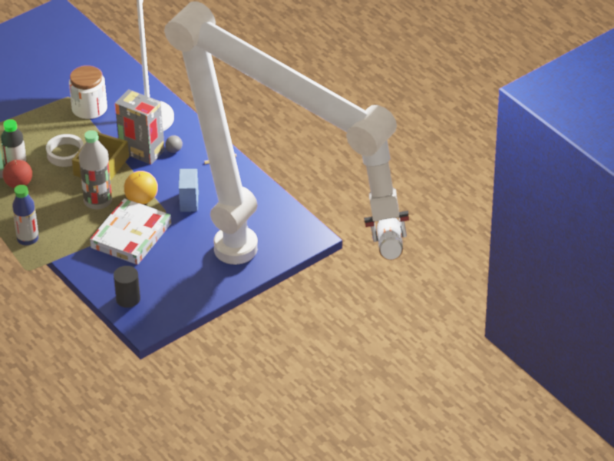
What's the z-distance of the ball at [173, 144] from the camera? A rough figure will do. about 18 ft
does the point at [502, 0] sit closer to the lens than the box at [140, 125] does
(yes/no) no
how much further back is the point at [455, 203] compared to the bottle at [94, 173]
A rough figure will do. about 4 ft
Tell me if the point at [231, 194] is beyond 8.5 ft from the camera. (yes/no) yes
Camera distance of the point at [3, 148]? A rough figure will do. about 18 ft
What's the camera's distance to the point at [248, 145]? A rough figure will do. about 22 ft
